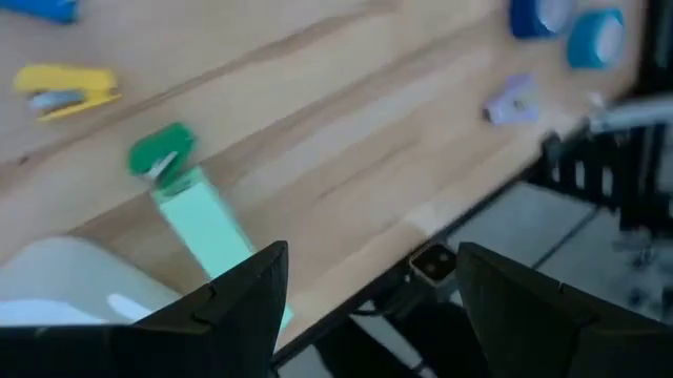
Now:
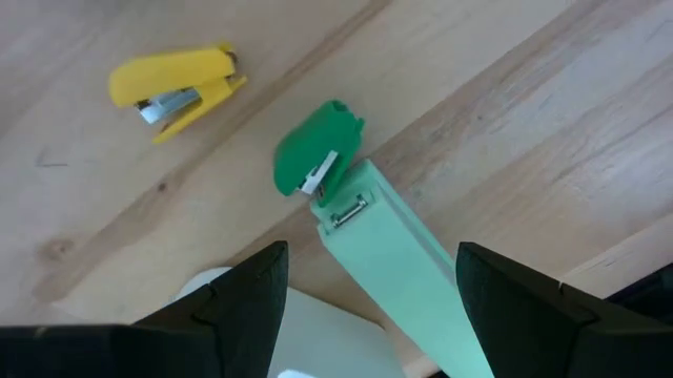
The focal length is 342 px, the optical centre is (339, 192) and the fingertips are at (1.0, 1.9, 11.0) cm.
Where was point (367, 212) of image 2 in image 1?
[192, 188]
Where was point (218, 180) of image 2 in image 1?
[77, 162]
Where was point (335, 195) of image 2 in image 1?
[171, 184]
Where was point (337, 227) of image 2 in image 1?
[172, 195]
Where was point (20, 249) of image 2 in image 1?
out of view
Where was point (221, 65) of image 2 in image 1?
[107, 81]
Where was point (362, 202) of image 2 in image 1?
[189, 183]
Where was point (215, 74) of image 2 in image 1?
[101, 85]
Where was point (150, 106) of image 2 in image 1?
[44, 95]
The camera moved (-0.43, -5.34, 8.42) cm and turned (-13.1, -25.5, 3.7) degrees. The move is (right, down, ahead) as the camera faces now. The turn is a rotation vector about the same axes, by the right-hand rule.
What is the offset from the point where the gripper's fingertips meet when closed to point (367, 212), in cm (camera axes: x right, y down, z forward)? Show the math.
Same point in image 1: (192, 188)
Lens distortion: small
With the camera's turn undone = (192, 188) rotated by (13.1, 25.5, -3.7) degrees = (349, 115)
Shift in y = 115 - 212 = -97 px
Pixels from centre = 115 - 192 = -77 px
Depth = (focal length * move down - pixels from centre * move ahead) / shift = (342 * (-5.34) - (-77) * 8.42) / (-97) = (-1826.28 - (-648.34)) / (-97) = -1177.94 / (-97) = 12.1 cm
Right of the camera = (x - centre x) * depth / focal length = (367 - 339) * 12.1 / 342 = 1.0 cm
Down from the camera = (y - centre y) * depth / focal length = (212 - 192) * 12.1 / 342 = 0.7 cm
From the fingertips = (right, down, depth) - fingertips = (1.0, 0.7, 12.1) - (1.0, 1.9, 11.0) = (0.0, -1.2, 1.1) cm
Between the fingers? no
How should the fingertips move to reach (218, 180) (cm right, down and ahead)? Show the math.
Same point in image 1: (77, 162)
Lens distortion: small
With the camera's turn undone = (77, 162) rotated by (13.1, 25.5, -3.7) degrees = (258, 103)
Shift in y = 103 - 180 = -77 px
Pixels from centre = 103 - 192 = -89 px
Depth = (focal length * move down - pixels from centre * move ahead) / shift = (342 * (-5.34) - (-89) * 8.42) / (-77) = (-1826.28 - (-749.38)) / (-77) = -1076.9 / (-77) = 14.0 cm
Right of the camera = (x - centre x) * depth / focal length = (218 - 339) * 14.0 / 342 = -5.0 cm
Down from the camera = (y - centre y) * depth / focal length = (180 - 192) * 14.0 / 342 = -0.5 cm
From the fingertips = (right, down, depth) - fingertips = (-5.0, -0.5, 14.0) - (1.0, 1.9, 11.0) = (-6.0, -2.4, 3.0) cm
Between the fingers? no
